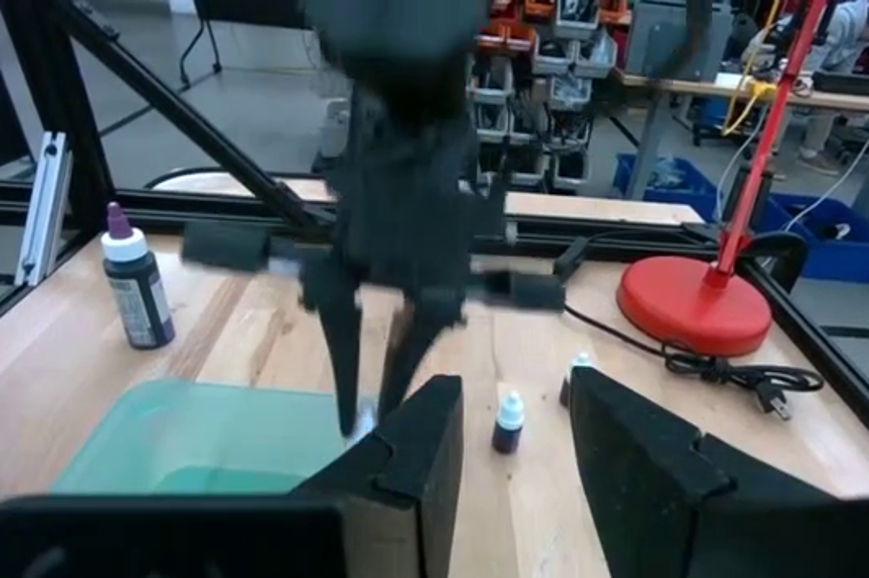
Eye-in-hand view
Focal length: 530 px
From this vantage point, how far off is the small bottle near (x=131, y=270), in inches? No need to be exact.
15
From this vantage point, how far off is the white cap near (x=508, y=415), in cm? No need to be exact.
36
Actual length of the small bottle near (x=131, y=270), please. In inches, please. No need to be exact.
5
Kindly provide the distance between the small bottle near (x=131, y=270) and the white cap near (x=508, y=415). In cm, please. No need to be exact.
29
